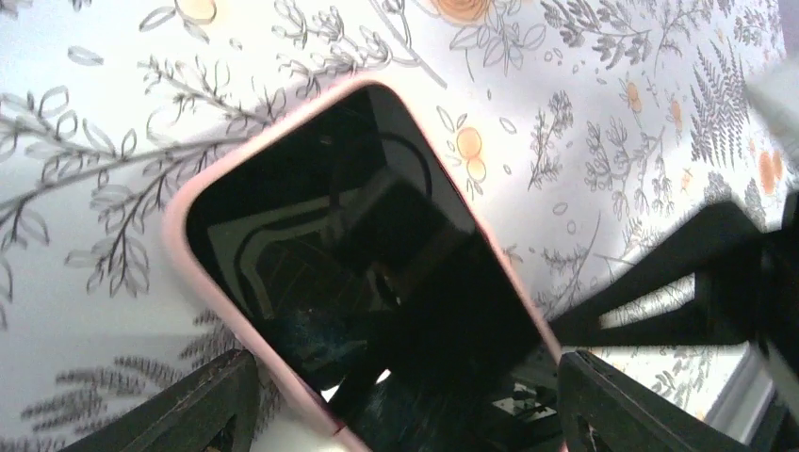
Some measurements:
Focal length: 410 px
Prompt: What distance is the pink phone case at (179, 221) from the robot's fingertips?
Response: 6.2 cm.

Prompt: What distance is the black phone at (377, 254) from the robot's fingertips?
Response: 3.3 cm.

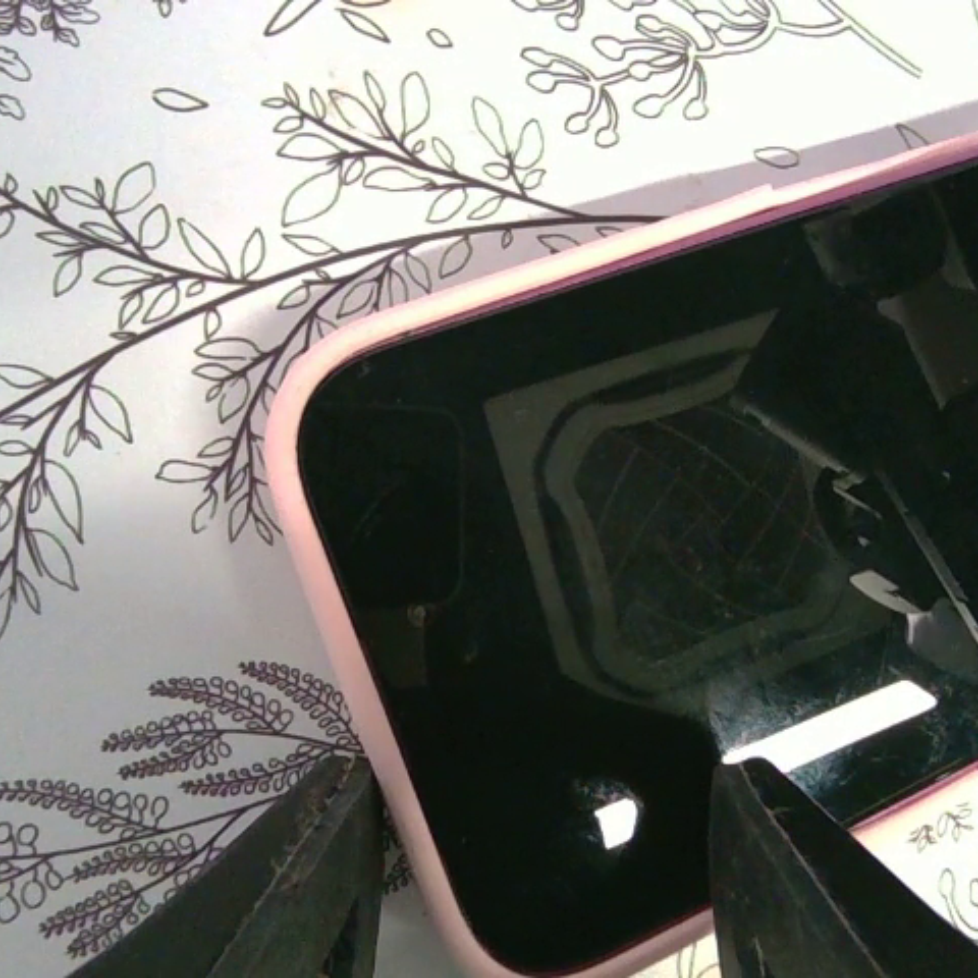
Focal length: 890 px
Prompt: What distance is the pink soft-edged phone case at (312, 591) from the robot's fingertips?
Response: 3.4 cm.

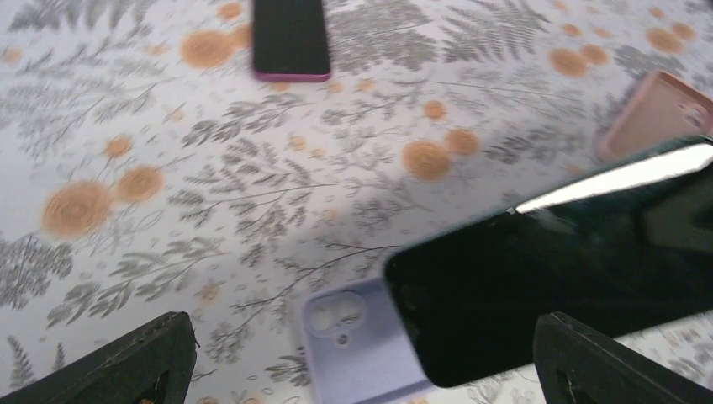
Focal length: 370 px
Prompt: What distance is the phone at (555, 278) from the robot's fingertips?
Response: 10.1 cm.

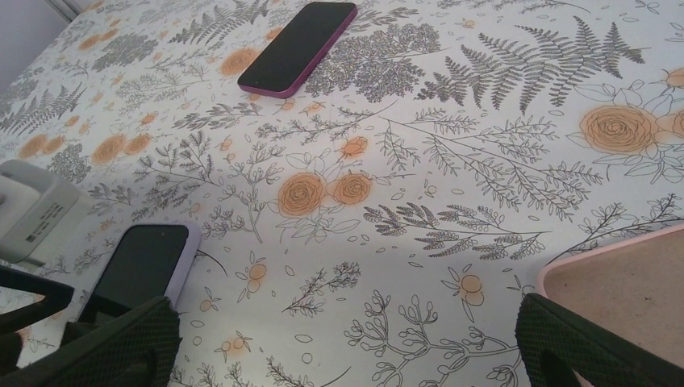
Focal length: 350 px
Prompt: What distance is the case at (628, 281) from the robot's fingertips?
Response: 15.6 cm.

